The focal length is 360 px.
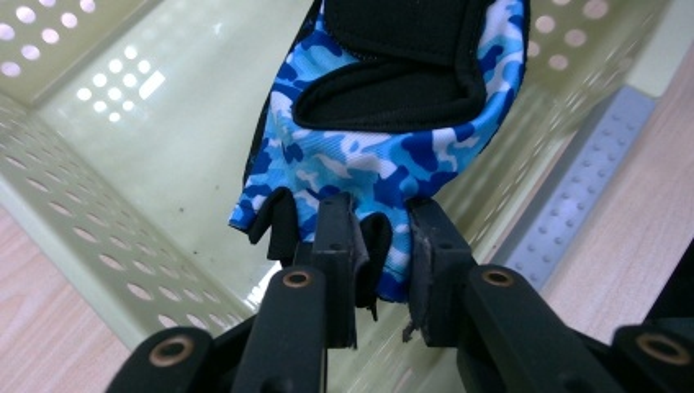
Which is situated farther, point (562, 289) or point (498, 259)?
point (562, 289)

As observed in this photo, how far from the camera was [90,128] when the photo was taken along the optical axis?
21.6cm

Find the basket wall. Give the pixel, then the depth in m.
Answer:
[74, 221], 0.122 m

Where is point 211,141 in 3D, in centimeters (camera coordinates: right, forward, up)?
(-7.8, 20.6, 3.2)

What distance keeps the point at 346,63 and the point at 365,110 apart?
0.02 metres

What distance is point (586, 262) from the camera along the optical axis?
16.6 cm

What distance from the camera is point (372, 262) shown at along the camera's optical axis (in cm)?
9.1

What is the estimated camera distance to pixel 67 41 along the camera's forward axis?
22.1 cm

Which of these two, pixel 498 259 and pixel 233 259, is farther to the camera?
pixel 233 259

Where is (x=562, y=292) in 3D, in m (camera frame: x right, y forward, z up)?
(0.099, 0.163, -0.044)

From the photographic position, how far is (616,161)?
0.10 m

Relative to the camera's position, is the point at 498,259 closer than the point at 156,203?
Yes

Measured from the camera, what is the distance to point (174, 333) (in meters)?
0.06

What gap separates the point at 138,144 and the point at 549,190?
0.21m

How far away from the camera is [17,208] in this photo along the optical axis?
109mm

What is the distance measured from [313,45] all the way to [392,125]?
0.114 feet

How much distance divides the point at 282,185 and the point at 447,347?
0.06 meters

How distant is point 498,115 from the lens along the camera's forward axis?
0.08 metres
